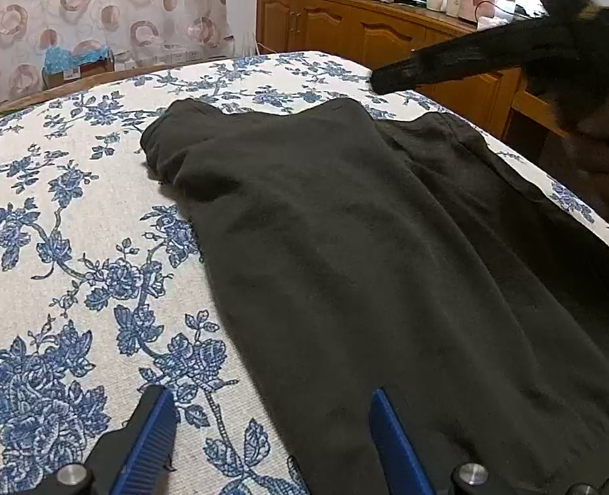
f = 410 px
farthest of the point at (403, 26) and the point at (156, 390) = The point at (403, 26).
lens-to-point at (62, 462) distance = 96 mm.
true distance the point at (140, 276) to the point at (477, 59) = 174 mm.
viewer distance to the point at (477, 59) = 154 mm.
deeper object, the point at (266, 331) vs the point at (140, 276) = The point at (140, 276).
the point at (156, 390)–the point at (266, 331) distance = 44 mm.
